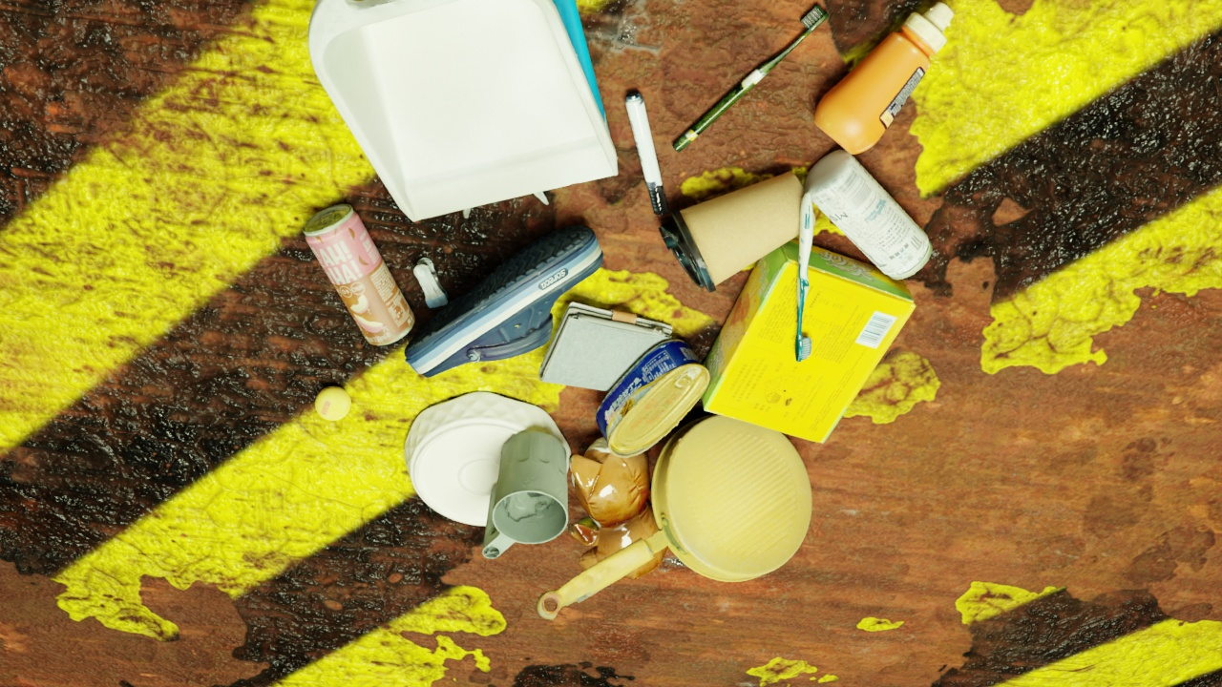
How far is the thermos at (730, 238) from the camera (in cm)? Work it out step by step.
Opposite edges: (679, 260), (801, 182)
Physical size parallel to the image plane ≈ 14.6 cm
Size in pixels = √((801 − 679)² + (260 − 182)²) = 145 px
Focal length ≈ 880 px
Distance from the camera = focal length × physical size / size in pixels = 880 × 14.6 / 145 = 88.6 cm
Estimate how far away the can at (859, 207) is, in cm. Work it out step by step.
Opposite edges: (813, 165), (921, 268)
Physical size parallel to the image plane ≈ 15.2 cm
Size in pixels = √((921 − 813)² + (268 − 165)²) = 149 px
Distance from the camera = focal length × physical size / size in pixels = 880 × 15.2 / 149 = 89.8 cm
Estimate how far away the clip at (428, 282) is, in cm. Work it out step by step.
Opposite edges: (419, 258), (440, 307)
Physical size parallel to the image plane ≈ 5.7 cm
Size in pixels = √((440 − 419)² + (307 − 258)²) = 53 px
Distance from the camera = focal length × physical size / size in pixels = 880 × 5.7 / 53 = 94.6 cm
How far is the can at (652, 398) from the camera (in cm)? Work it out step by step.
Opposite edges: (696, 357), (606, 447)
Physical size parallel to the image plane ≈ 14.5 cm
Size in pixels = √((696 − 606)² + (447 − 357)²) = 127 px
Distance from the camera = focal length × physical size / size in pixels = 880 × 14.5 / 127 = 100.5 cm
